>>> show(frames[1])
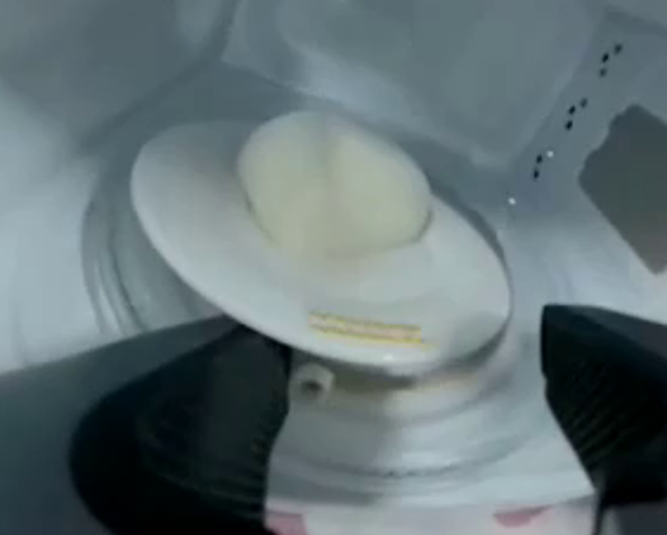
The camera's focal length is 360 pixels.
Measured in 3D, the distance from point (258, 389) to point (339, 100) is 252 mm.
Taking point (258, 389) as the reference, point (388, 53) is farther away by 159 mm.
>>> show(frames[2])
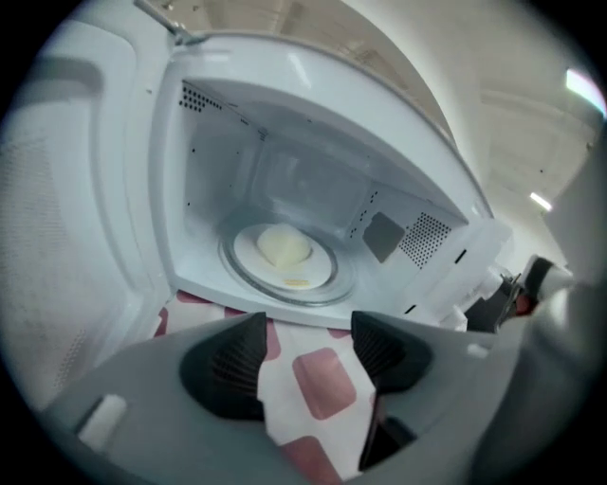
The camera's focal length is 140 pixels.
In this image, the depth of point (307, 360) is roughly 154 mm.
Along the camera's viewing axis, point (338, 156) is 283 mm out.
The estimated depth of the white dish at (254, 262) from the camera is 179 mm.
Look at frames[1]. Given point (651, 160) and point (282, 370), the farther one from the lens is point (651, 160).
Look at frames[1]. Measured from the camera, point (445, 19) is 222 mm away.
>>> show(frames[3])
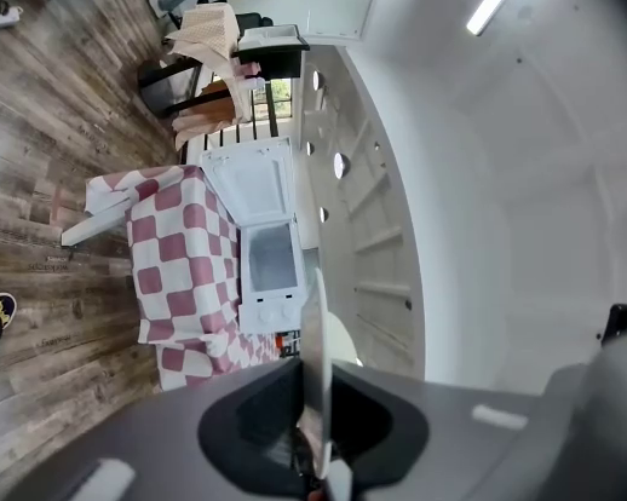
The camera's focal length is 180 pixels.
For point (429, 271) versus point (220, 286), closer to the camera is point (220, 286).
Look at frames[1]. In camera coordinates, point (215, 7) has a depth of 210 mm.
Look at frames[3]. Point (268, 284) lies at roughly 656 mm from the camera.
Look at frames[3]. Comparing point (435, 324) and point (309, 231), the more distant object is point (309, 231).
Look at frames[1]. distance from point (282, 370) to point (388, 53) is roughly 252 mm
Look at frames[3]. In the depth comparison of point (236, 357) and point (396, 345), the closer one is point (236, 357).
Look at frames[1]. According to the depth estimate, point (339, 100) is 278 mm from the camera.
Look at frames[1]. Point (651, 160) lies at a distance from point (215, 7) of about 317 mm.
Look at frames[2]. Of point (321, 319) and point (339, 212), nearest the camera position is point (321, 319).
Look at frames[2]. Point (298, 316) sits 173 mm from the camera.
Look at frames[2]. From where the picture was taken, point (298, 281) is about 186 mm away.
